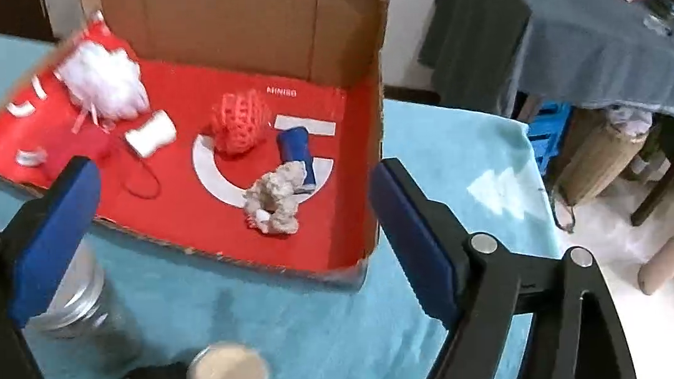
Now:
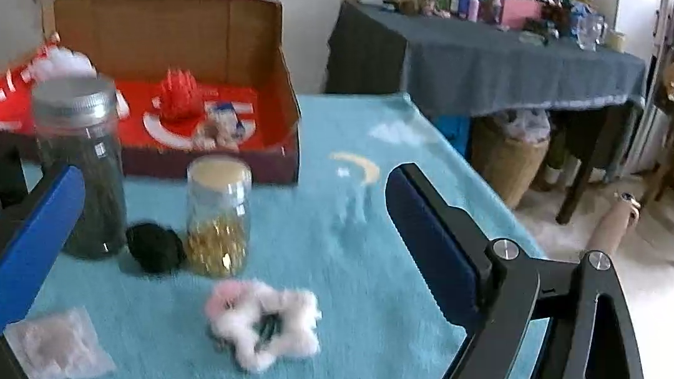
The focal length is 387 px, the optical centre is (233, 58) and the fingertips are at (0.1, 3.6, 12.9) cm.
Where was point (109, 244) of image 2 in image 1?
[118, 354]
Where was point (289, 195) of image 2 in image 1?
[344, 306]
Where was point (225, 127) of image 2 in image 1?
[283, 202]
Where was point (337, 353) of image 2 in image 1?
out of view
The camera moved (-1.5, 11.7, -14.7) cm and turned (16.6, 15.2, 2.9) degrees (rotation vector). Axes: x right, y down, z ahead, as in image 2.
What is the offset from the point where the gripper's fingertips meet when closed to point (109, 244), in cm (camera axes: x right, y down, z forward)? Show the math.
In image 1: (118, 354)
Lens distortion: too large to triangulate
Depth by eye ≈ 24.3 cm
Right of the camera ≈ -8.8 cm
Down from the camera ≈ 13.3 cm
Offset = (right, down, depth) − fingertips = (-8.8, 13.3, 24.3) − (0.1, 3.6, 12.9) = (-8.9, 9.7, 11.4) cm
Would the fingertips close on that exact spot? no
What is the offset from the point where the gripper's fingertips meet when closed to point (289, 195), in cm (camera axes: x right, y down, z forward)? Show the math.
In image 1: (344, 306)
Lens distortion: too large to triangulate
Depth by eye ≈ 33.5 cm
Right of the camera ≈ 5.2 cm
Down from the camera ≈ 12.5 cm
Offset = (right, down, depth) − fingertips = (5.2, 12.5, 33.5) − (0.1, 3.6, 12.9) = (5.1, 8.9, 20.6) cm
Would the fingertips close on that exact spot? no
